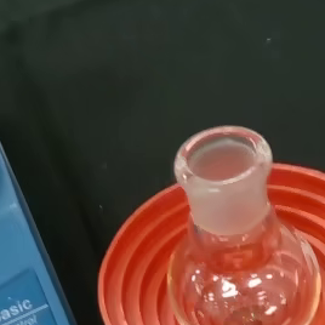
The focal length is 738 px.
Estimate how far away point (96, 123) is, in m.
0.383
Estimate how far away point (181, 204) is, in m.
0.265
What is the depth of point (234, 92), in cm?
37.2
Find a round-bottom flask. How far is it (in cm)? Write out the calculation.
Pixel: (239, 262)
Edges: (171, 259), (291, 229)
Apparent span = sqrt((291 - 171)^2 + (259 - 229)^2) = 124 px
Physical span: about 3.9 cm
Depth = focal length * physical span / apparent span = 738 * 3.9 / 124 = 23.2 cm
